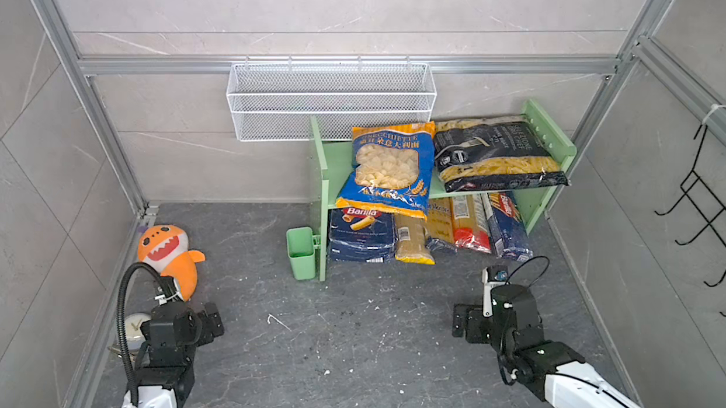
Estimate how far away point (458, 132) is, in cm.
91.0
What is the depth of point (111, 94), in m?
1.013
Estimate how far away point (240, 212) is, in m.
1.214
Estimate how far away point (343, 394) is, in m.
0.882
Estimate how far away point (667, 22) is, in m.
0.845
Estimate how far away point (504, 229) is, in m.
0.947
